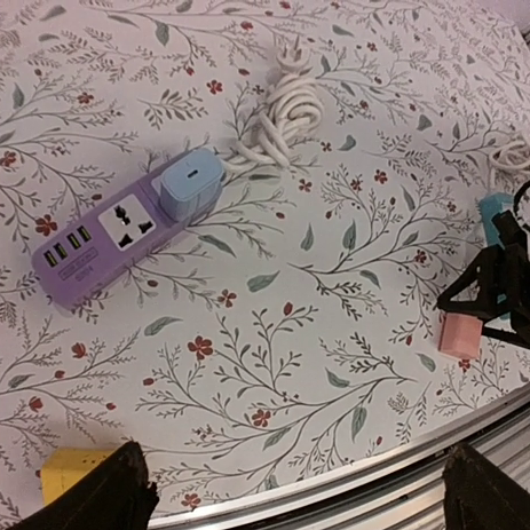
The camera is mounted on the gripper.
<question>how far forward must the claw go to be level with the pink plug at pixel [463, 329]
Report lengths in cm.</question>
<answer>25.5 centimeters</answer>
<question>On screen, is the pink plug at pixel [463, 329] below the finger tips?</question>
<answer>no</answer>
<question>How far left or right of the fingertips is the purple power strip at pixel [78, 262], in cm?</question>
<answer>15.7 centimeters left</answer>
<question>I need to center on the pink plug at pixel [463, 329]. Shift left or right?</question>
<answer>right</answer>
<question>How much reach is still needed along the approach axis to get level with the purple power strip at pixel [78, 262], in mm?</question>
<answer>167 millimeters</answer>
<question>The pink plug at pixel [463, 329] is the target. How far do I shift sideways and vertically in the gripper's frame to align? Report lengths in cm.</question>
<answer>17.3 centimeters right, 12.8 centimeters down</answer>
